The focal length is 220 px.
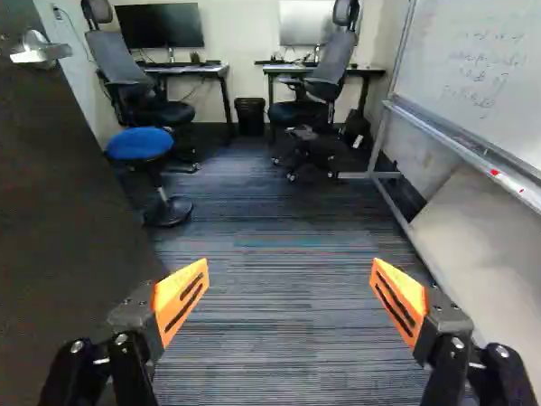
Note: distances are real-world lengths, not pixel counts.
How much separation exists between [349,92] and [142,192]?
254.2 centimetres

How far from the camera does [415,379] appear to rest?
0.73 meters

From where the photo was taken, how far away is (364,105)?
2.66 meters

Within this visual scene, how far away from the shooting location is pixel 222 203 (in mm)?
1698

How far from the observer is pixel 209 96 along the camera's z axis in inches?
112.42

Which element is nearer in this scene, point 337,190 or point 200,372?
point 200,372

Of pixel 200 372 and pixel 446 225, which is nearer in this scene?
pixel 200 372

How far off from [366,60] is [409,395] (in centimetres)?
308.0

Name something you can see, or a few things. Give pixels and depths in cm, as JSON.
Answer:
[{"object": "whiteboard", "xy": [520, 111], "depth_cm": 61.1}]

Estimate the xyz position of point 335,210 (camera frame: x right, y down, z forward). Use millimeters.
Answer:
(483, 54, 1563)

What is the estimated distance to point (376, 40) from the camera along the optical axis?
2403 millimetres

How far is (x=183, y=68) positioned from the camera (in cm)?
232.1

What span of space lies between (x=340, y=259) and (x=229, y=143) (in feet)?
6.56

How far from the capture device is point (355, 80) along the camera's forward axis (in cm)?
259.0

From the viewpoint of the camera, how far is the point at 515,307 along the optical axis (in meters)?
0.69

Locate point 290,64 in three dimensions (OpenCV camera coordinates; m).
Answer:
(0.224, -1.514, 2.439)

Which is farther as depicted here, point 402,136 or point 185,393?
point 402,136

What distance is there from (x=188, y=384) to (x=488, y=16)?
175.1cm
